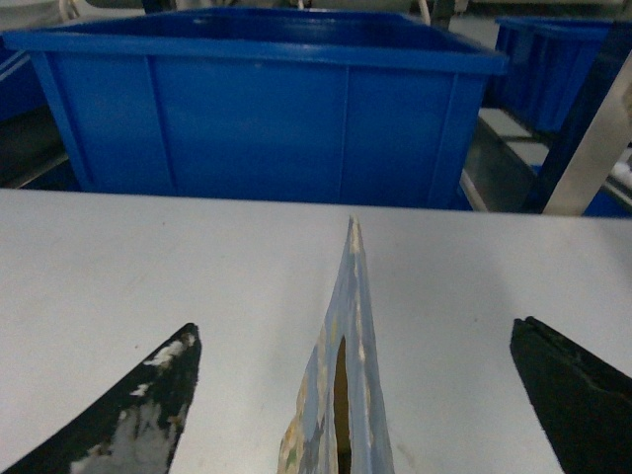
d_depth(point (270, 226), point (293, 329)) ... 7.5 centimetres
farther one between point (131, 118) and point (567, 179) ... point (131, 118)
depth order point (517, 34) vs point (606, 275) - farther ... point (517, 34)
